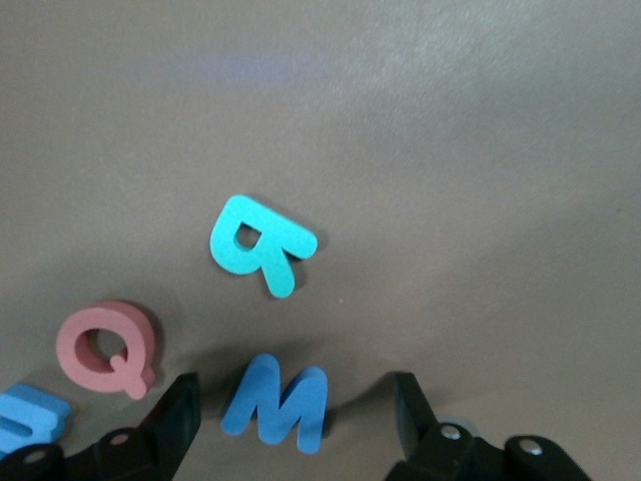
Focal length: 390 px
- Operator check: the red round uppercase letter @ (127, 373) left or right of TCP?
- left
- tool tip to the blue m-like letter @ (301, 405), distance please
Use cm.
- 2.5 cm
